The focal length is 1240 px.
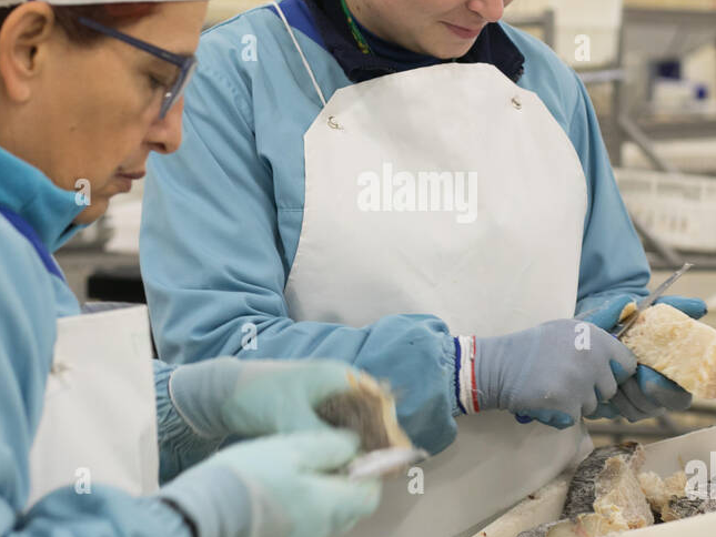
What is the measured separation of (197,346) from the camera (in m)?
1.64

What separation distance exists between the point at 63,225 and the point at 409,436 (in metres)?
0.66

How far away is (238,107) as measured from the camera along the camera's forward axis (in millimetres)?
1729

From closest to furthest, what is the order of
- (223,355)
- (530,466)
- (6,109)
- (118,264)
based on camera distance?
(6,109) < (223,355) < (530,466) < (118,264)

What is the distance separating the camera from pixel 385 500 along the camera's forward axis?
180cm

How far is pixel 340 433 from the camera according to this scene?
1142 mm

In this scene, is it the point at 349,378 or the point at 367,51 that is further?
the point at 367,51

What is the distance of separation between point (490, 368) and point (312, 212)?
0.34m

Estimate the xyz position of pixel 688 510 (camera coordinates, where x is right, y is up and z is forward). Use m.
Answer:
(0.44, -0.32, 1.63)

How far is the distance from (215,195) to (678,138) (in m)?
4.01

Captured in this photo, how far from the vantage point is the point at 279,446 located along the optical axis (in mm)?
1063

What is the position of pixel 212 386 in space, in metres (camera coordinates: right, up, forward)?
(-0.16, -0.13, 1.36)

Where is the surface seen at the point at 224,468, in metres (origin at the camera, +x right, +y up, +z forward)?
(-0.11, -0.16, 1.02)

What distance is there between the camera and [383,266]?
5.75ft

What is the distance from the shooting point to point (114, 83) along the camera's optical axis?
1073 millimetres

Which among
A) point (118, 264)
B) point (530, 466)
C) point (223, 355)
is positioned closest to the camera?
point (223, 355)

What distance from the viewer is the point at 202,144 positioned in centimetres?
171

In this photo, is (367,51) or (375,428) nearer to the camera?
(375,428)

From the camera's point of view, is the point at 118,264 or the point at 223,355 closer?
the point at 223,355

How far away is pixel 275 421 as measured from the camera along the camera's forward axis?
1.25 meters

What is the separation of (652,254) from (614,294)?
6.47ft

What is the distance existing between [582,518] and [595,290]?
21.2 inches

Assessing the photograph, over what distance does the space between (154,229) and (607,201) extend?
29.9 inches
